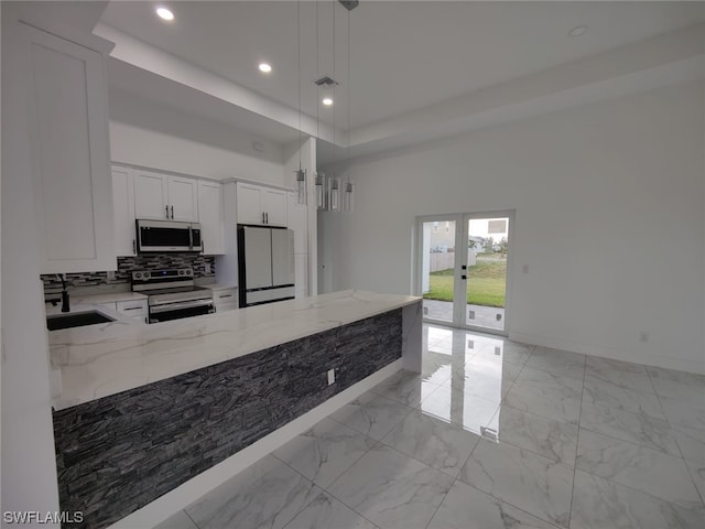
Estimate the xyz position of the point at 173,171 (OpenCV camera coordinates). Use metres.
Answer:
(-2.30, -1.19, 3.79)

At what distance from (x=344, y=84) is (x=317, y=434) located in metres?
3.83

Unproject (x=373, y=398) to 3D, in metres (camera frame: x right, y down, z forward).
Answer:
(0.20, 1.25, 2.77)

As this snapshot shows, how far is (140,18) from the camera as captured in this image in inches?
105

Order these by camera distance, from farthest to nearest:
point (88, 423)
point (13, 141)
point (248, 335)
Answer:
point (248, 335), point (88, 423), point (13, 141)

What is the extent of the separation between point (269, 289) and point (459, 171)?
3.49 meters

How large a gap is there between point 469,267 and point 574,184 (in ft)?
5.80

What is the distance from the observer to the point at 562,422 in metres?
2.39

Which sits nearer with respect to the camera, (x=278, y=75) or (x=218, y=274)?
(x=278, y=75)

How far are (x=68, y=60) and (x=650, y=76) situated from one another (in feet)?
15.7

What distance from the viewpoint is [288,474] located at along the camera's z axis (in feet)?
6.04

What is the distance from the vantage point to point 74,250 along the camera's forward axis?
4.23 ft

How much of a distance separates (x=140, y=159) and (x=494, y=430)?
4.74 m

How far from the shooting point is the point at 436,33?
2.82 m

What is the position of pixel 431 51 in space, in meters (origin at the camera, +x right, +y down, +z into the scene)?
(0.82, -2.22, 3.08)

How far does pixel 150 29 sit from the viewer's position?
9.20ft

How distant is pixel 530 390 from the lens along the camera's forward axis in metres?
2.91

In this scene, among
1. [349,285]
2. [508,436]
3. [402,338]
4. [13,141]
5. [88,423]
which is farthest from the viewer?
[349,285]

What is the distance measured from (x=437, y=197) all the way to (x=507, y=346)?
253cm

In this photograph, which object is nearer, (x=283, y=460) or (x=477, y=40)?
(x=283, y=460)

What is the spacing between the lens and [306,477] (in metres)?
1.82

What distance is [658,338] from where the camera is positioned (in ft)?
11.3

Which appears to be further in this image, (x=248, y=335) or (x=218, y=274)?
(x=218, y=274)
